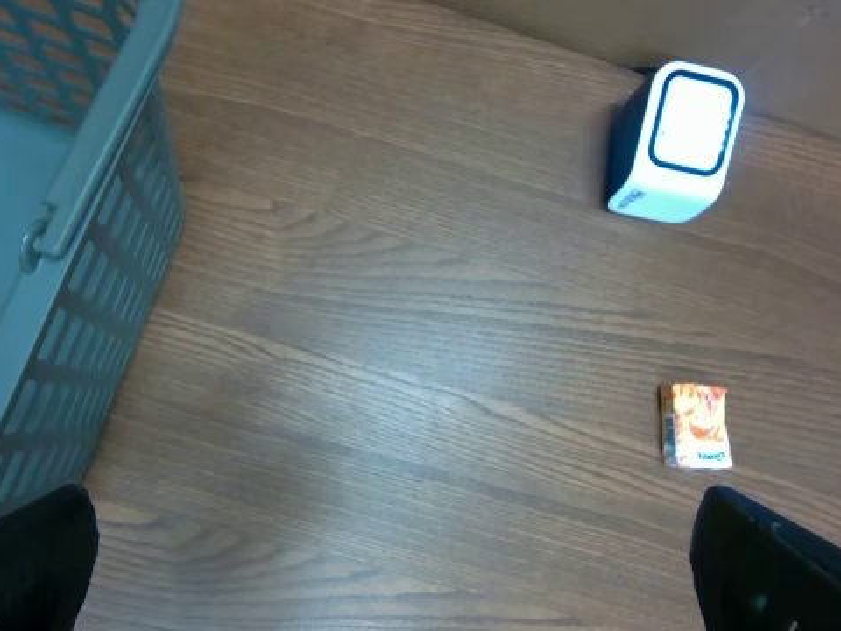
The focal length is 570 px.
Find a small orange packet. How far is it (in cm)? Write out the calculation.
Pixel: (691, 402)
Edges: (693, 384), (697, 466)
Size in the image = √((697 − 693)² + (466 − 384)²) = 82 px
Physical size ≈ 7.3 cm
Depth = focal length × physical size ÷ size in the image = 570 × 7.3 ÷ 82 = 50.7 cm
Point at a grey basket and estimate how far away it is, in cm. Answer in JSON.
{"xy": [2, 198], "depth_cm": 47.3}
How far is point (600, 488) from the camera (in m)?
0.514
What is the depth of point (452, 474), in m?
0.498
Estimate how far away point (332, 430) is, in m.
0.492
